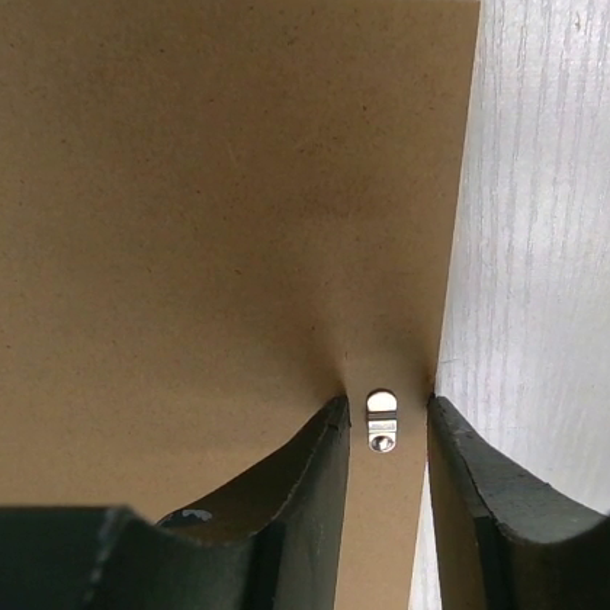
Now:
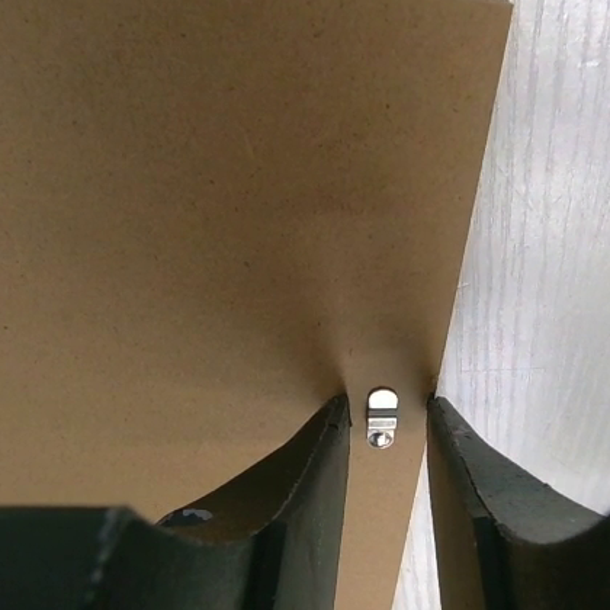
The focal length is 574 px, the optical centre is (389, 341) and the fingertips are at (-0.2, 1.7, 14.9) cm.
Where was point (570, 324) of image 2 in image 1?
[558, 343]
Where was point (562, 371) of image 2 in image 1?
[552, 396]
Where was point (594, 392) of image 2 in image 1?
[583, 418]
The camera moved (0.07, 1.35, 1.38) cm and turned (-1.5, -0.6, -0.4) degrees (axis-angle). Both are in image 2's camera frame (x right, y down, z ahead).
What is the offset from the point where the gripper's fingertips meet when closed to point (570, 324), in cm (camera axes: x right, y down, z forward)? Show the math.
Match in image 1: (558, 343)
Lens distortion: small
Without the rotation = (558, 343) rotated by (1.5, 0.6, 0.4) degrees = (565, 329)
Shift in x = 565 - 570 = -5 px, too small to triangulate
Depth ~ 13.9 cm
Right of the camera = (x - centre x) * depth / focal length = (570 - 389) * 13.9 / 574 = 4.4 cm
Down from the camera = (y - centre y) * depth / focal length = (324 - 341) * 13.9 / 574 = -0.4 cm
Offset = (right, down, depth) - fingertips = (4.4, -0.4, 13.9) - (-0.2, 1.7, 14.9) = (4.6, -2.1, -1.0) cm
Would closing now pinch that exact spot? no
